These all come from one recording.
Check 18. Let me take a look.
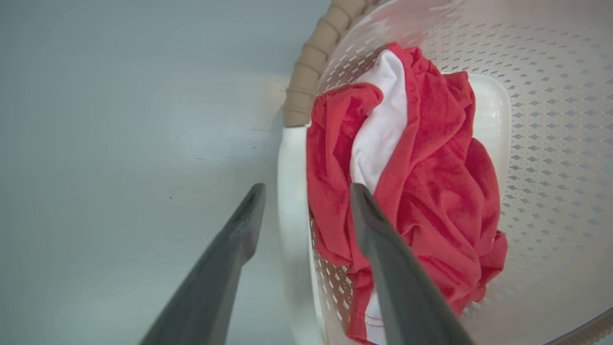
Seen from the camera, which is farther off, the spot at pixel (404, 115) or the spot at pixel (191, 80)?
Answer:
The spot at pixel (191, 80)
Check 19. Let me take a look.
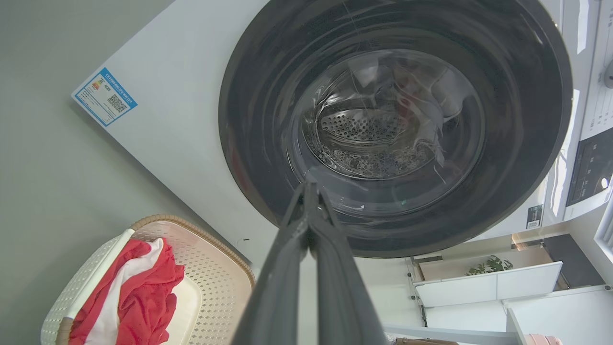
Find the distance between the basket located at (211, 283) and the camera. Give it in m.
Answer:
0.518 m
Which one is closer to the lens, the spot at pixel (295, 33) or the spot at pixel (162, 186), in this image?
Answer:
The spot at pixel (295, 33)
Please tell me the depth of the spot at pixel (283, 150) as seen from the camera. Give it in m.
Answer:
0.400 m
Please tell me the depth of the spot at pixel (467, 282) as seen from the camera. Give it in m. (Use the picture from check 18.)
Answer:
0.141 m
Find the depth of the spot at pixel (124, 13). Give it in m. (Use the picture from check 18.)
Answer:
0.178 m
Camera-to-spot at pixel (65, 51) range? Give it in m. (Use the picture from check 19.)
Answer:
0.402 m
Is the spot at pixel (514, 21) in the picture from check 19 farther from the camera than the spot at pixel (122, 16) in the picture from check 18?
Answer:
Yes
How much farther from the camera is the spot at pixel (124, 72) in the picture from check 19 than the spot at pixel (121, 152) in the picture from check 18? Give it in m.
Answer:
0.176 m
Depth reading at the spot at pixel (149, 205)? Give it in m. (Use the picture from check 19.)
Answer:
0.493 m
